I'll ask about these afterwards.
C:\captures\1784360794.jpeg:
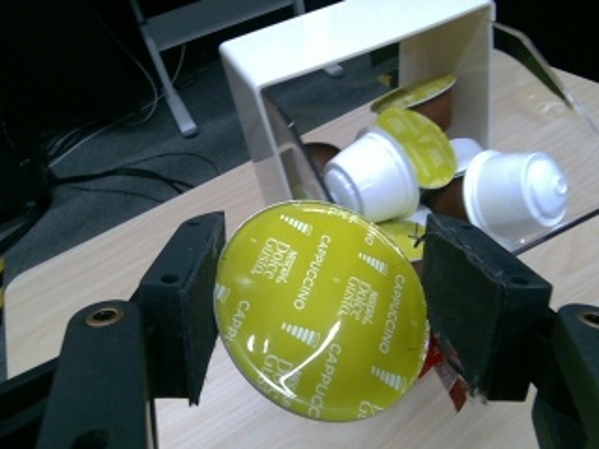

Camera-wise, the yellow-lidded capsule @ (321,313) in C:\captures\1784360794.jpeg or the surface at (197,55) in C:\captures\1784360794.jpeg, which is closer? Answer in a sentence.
Comparing the yellow-lidded capsule @ (321,313) in C:\captures\1784360794.jpeg with the surface at (197,55) in C:\captures\1784360794.jpeg, the nearer to the camera is the yellow-lidded capsule @ (321,313) in C:\captures\1784360794.jpeg.
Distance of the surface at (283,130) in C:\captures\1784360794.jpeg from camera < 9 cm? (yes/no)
No
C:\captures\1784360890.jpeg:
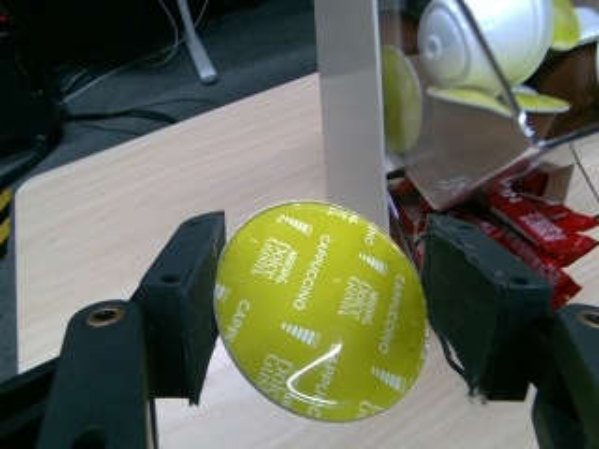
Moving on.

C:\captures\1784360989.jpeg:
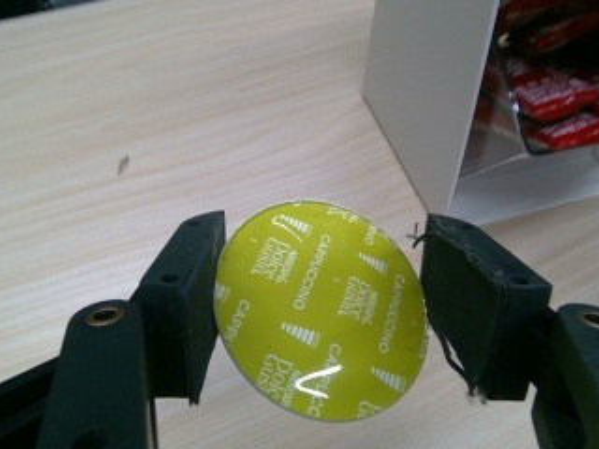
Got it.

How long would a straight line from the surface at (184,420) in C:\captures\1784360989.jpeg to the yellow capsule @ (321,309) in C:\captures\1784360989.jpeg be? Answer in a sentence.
In the real scene, the surface at (184,420) in C:\captures\1784360989.jpeg and the yellow capsule @ (321,309) in C:\captures\1784360989.jpeg are separated by 12.2 cm, point to point.
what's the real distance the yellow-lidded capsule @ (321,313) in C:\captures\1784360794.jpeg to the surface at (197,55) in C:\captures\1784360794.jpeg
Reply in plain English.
Straight-line distance, the yellow-lidded capsule @ (321,313) in C:\captures\1784360794.jpeg to the surface at (197,55) in C:\captures\1784360794.jpeg: 238.8 cm.
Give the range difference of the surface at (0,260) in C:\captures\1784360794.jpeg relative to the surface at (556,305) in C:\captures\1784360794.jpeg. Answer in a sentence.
Depth-wise, the surface at (0,260) in C:\captures\1784360794.jpeg exceeds the surface at (556,305) in C:\captures\1784360794.jpeg by 109.1 cm.
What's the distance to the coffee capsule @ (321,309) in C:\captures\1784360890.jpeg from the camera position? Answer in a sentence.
Along the camera's viewing axis, the coffee capsule @ (321,309) in C:\captures\1784360890.jpeg is 8.9 cm out.
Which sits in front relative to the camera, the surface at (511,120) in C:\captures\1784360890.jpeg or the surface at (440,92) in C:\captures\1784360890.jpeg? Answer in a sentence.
Of the surface at (511,120) in C:\captures\1784360890.jpeg and the surface at (440,92) in C:\captures\1784360890.jpeg, the one in front from the camera's view is the surface at (511,120) in C:\captures\1784360890.jpeg.
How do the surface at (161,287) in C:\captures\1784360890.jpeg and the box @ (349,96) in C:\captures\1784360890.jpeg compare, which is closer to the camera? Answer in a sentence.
Looking at the surface at (161,287) in C:\captures\1784360890.jpeg and the box @ (349,96) in C:\captures\1784360890.jpeg, the camera sits closer to the surface at (161,287) in C:\captures\1784360890.jpeg.
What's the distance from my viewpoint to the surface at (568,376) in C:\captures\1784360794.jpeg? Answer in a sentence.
Relative to the camera, the surface at (568,376) in C:\captures\1784360794.jpeg sits at a depth of 6.3 cm.
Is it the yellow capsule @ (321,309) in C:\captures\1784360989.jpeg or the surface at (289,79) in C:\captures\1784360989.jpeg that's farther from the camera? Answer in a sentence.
Between the yellow capsule @ (321,309) in C:\captures\1784360989.jpeg and the surface at (289,79) in C:\captures\1784360989.jpeg, the more distant from the lens is the surface at (289,79) in C:\captures\1784360989.jpeg.
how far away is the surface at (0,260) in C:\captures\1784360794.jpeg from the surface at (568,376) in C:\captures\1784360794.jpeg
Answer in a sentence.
Measured point to point, the surface at (568,376) in C:\captures\1784360794.jpeg and the surface at (0,260) in C:\captures\1784360794.jpeg are 178.9 cm apart.
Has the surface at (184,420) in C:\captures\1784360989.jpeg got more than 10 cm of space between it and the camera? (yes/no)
Yes
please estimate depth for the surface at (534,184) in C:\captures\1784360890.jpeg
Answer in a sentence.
The surface at (534,184) in C:\captures\1784360890.jpeg lies at roughly 24.6 cm from the camera.
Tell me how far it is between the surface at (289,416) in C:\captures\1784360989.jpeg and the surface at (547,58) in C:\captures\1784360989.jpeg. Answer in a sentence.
Measured in 3D, the distance from the surface at (289,416) in C:\captures\1784360989.jpeg to the surface at (547,58) in C:\captures\1784360989.jpeg is 18.8 cm.
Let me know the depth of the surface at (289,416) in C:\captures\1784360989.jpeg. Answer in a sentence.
The surface at (289,416) in C:\captures\1784360989.jpeg is at a depth of 17.7 cm.
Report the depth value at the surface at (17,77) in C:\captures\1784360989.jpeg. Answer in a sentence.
The surface at (17,77) in C:\captures\1784360989.jpeg sits 31.2 cm from the camera.
